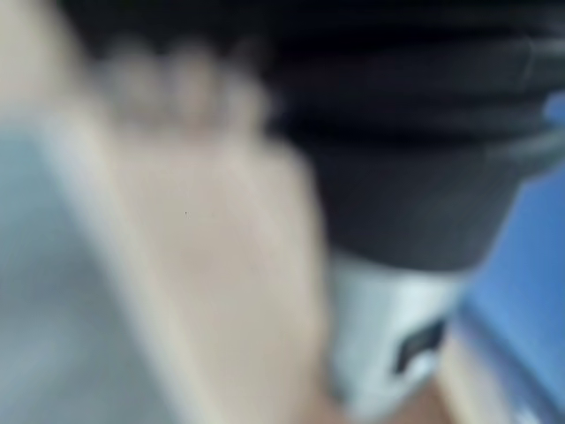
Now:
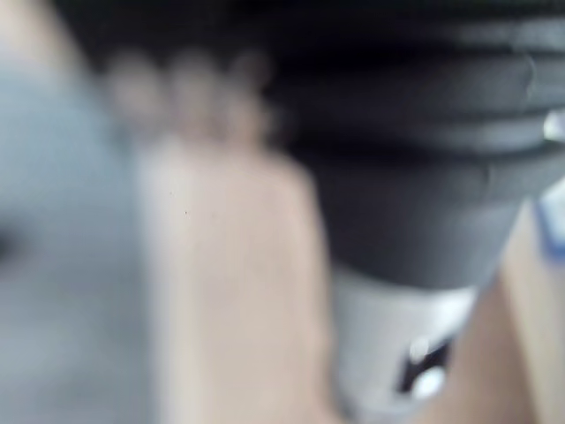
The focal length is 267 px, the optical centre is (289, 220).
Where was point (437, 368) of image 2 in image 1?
on the gripper
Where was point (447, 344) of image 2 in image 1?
on the gripper
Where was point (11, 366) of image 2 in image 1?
out of view
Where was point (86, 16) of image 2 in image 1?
on the gripper
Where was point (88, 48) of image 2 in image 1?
on the gripper
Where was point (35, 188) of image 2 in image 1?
out of view
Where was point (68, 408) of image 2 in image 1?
out of view
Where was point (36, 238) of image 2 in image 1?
out of view
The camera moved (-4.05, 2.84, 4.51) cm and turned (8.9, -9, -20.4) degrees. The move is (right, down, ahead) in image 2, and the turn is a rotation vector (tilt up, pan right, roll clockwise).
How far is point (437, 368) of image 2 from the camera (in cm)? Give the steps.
In image 1: it moves with the camera, so can't triangulate
Estimated depth: about 9.0 cm
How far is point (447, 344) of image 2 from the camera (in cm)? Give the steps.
In image 1: it moves with the camera, so can't triangulate
Estimated depth: about 8.4 cm
